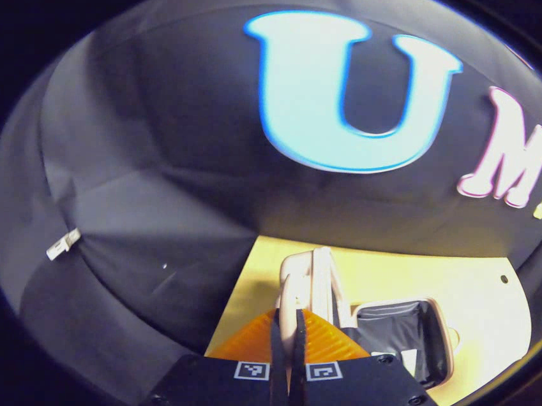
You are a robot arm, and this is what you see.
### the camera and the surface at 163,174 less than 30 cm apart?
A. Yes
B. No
B.

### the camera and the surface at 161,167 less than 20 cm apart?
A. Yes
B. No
B.

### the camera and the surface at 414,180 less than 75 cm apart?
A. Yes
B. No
A.

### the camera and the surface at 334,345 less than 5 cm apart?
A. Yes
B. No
B.

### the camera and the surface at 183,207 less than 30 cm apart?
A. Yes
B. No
B.

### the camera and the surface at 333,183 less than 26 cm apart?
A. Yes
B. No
B.

